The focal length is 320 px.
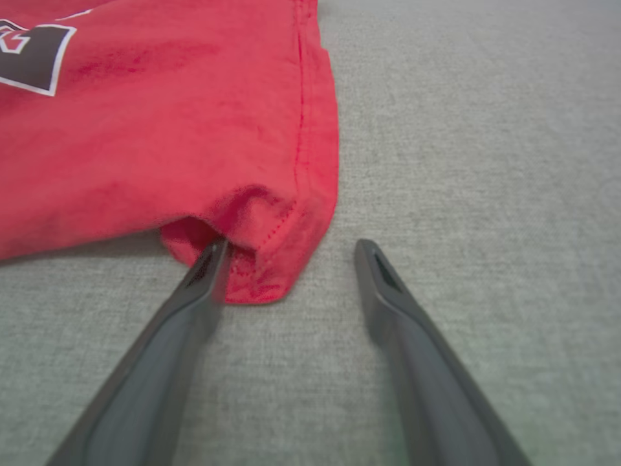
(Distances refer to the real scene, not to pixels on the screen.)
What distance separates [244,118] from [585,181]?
0.133 meters

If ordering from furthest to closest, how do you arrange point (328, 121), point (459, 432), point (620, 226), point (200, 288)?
point (328, 121), point (620, 226), point (200, 288), point (459, 432)

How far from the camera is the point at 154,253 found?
10.3 cm

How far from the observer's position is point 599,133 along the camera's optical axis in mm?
138

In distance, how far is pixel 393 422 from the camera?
0.243ft

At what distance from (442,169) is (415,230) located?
32 mm

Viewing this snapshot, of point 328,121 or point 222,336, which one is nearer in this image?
point 222,336

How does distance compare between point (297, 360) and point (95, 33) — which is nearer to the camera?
point (297, 360)

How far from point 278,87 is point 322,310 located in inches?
4.47

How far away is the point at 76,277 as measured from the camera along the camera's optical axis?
9.7 centimetres

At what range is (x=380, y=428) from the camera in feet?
0.241

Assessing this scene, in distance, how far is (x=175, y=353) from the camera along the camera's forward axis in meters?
0.066

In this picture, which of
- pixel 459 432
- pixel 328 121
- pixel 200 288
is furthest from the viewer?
pixel 328 121

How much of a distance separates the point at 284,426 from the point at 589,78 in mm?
215

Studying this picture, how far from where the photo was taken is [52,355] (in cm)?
8.3

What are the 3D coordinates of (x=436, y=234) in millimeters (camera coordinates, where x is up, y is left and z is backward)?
(-1, -42, -106)

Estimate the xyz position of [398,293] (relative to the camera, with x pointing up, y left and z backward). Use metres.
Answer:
(-0.016, -0.023, -0.084)

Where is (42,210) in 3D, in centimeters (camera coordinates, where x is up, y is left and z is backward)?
(0.8, 8.7, -9.8)

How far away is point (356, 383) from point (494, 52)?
0.642ft

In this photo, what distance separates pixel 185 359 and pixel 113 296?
4.1 centimetres

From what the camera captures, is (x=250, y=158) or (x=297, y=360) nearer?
(x=297, y=360)

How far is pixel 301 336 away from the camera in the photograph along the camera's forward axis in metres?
0.087

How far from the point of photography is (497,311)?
0.090 meters
